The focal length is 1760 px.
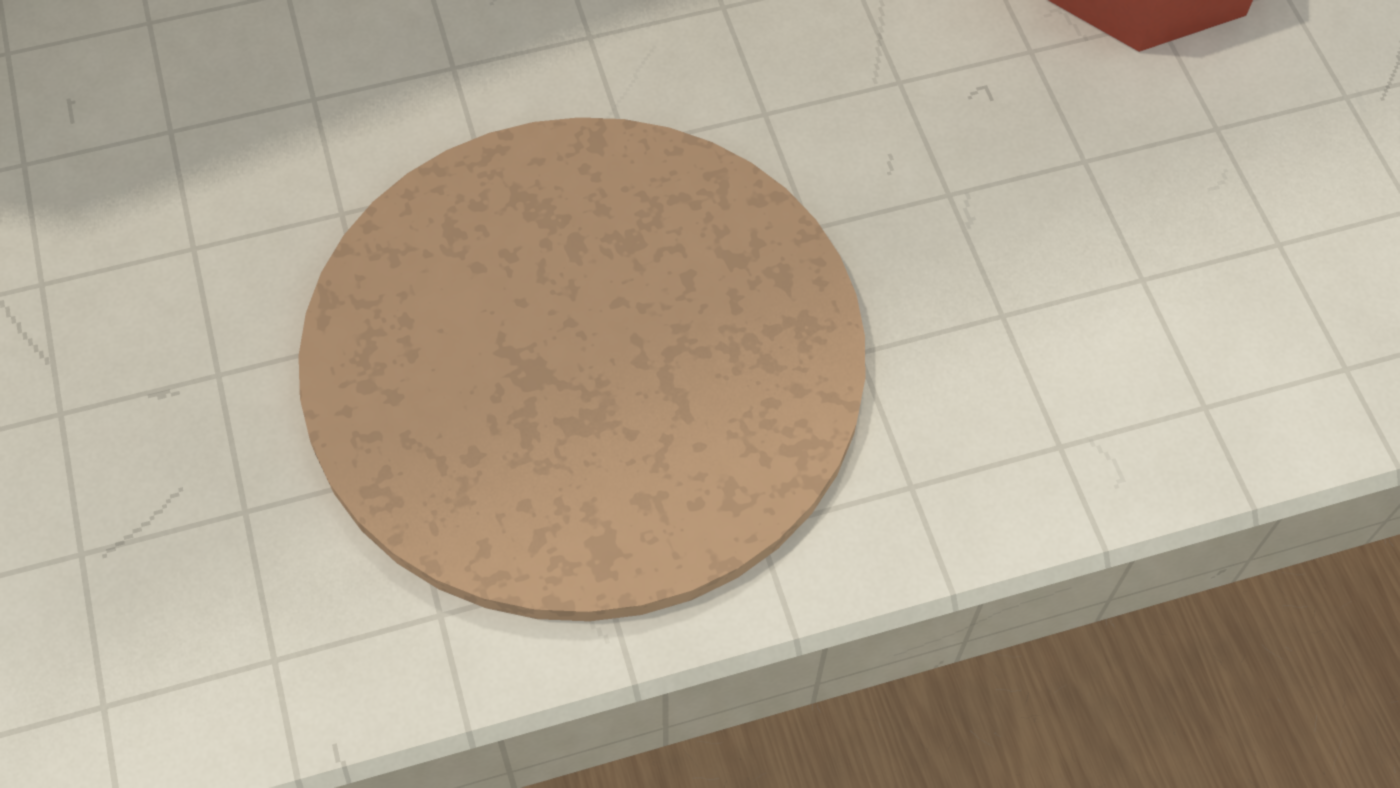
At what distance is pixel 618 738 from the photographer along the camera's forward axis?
271mm

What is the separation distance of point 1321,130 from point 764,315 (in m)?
0.106

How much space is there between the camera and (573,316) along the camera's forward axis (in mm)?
282

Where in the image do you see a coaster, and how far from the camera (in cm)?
(582, 368), 27.8 cm

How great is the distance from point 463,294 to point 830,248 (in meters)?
0.060

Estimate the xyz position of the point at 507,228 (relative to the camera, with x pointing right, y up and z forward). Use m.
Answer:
(-0.032, 0.027, 0.290)

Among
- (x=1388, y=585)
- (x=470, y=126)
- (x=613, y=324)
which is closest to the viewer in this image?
(x=613, y=324)

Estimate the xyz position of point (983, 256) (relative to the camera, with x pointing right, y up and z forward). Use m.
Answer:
(0.047, 0.023, 0.294)

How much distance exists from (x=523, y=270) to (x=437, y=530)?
0.047 meters

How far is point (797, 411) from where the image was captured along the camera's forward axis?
0.275 metres

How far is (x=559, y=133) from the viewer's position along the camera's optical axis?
0.299 m

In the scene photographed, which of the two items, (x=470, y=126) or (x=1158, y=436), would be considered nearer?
(x=1158, y=436)

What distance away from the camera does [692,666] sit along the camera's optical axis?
0.850ft

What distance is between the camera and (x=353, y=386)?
276mm

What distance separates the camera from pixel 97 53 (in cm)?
31.1

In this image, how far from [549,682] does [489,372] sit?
0.167 feet

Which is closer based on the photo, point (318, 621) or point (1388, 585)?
point (318, 621)

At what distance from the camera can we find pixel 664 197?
0.293 metres
